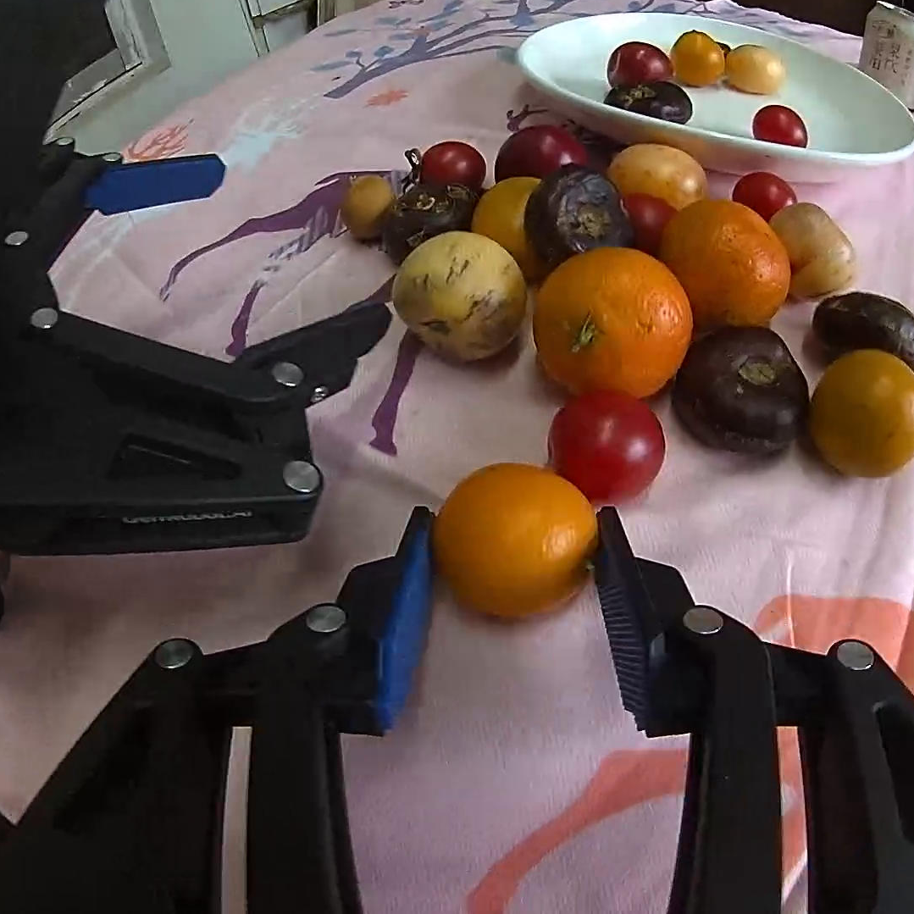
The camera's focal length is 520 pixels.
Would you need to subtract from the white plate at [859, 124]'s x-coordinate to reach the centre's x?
Yes.
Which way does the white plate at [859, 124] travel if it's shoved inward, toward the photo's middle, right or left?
Left.
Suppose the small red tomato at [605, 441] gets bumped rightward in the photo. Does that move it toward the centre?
No.
